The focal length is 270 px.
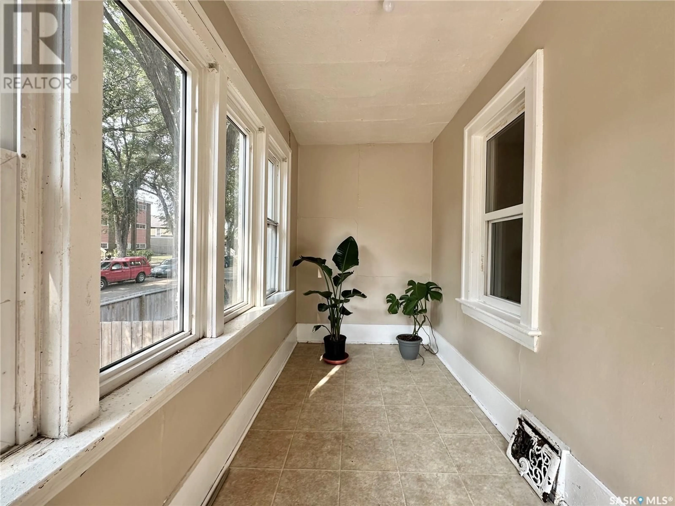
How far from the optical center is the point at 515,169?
1.85 metres

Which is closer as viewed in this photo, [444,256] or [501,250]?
[501,250]

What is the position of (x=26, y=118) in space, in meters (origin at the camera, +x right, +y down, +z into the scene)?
(-0.71, -0.31, 0.62)

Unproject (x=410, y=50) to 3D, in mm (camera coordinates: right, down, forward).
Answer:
(482, -1331, 1776)

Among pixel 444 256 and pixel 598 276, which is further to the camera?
pixel 444 256

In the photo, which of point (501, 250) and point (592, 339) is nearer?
point (592, 339)

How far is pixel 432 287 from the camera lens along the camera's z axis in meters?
3.13

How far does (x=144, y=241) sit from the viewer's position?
3.46ft

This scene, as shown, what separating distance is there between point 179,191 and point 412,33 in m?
1.62

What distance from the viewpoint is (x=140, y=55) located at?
1008mm

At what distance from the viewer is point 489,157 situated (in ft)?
7.59

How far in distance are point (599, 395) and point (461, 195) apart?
1829 millimetres

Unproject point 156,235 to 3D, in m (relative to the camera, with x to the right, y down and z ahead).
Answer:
(-0.75, -0.07, 1.12)

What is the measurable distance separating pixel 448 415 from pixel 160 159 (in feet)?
7.66

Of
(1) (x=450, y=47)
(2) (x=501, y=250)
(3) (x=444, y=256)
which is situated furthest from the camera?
(3) (x=444, y=256)

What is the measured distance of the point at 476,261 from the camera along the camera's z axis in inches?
93.7

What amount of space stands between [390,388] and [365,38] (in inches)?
102

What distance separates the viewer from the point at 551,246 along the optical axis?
4.53 ft

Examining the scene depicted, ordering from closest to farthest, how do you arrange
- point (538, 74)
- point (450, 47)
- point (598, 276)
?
point (598, 276) → point (538, 74) → point (450, 47)

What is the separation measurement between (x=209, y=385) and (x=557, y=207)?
6.27 ft

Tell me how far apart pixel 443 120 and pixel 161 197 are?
2.73 meters

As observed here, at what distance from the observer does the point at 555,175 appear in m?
1.36

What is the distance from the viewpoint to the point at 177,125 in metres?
1.26
